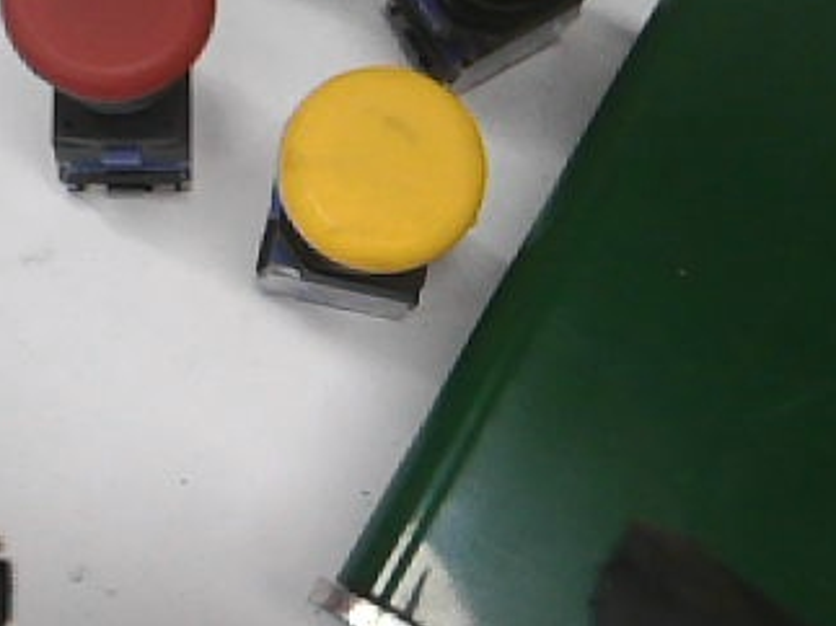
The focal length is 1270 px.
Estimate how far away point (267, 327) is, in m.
0.296
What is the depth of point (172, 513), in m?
0.287
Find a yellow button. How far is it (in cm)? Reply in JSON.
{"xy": [379, 151], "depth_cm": 23.0}
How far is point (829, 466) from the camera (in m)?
0.228
